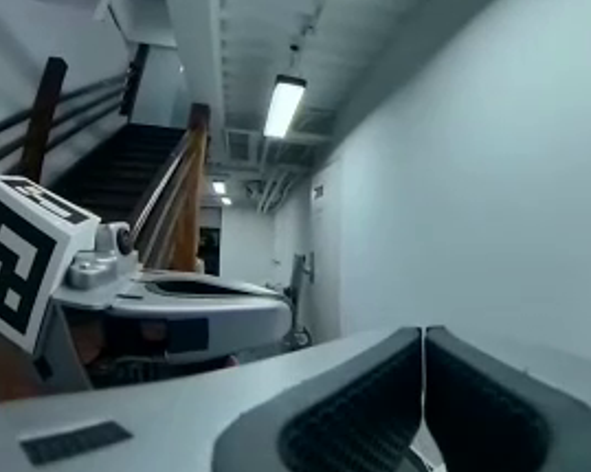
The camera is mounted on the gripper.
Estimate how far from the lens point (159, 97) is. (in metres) The distance between the lens and point (159, 97) is 4.96 meters.
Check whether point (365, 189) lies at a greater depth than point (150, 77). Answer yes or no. no
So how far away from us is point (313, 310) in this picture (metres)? Point (313, 310) sits 3.58 meters from the camera.
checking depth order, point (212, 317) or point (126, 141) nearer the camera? Between point (212, 317) and point (126, 141), the one that comes first in depth is point (212, 317).
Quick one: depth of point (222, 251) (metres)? Along the camera's viewing axis, point (222, 251) is 5.76 meters out.
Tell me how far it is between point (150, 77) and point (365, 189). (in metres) From point (150, 77) to point (365, 189) it is 4.31 meters.
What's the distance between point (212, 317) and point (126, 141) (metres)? In the real scene, point (212, 317) and point (126, 141) are separated by 4.47 meters, point to point.
